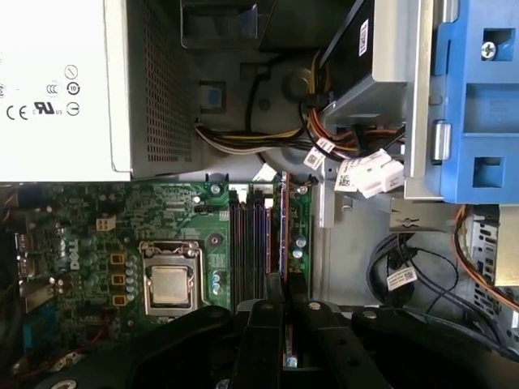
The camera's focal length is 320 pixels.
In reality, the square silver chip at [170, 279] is 3 centimetres wide.
